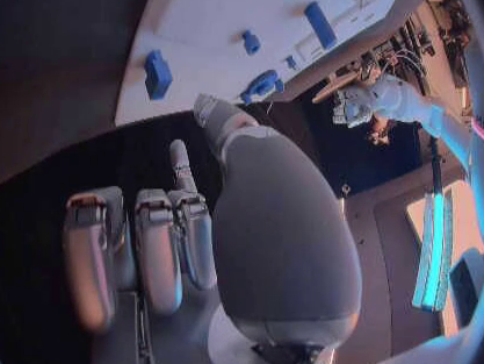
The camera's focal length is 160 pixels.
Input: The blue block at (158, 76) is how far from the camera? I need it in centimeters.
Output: Roughly 9.5 cm
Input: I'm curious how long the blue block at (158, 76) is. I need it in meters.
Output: Roughly 0.031 m
